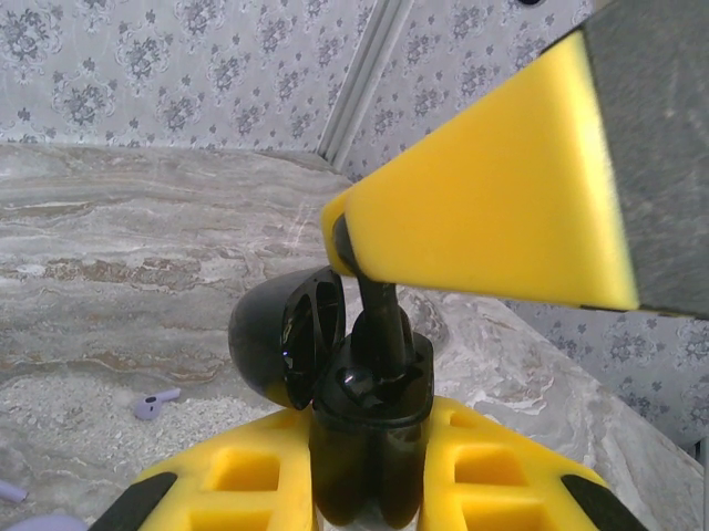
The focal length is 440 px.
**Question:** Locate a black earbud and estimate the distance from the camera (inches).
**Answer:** (378, 312), 3 in

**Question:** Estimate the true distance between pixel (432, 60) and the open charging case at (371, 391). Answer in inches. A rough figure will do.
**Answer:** 29

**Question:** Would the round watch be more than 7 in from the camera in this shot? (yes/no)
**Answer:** Not in this picture

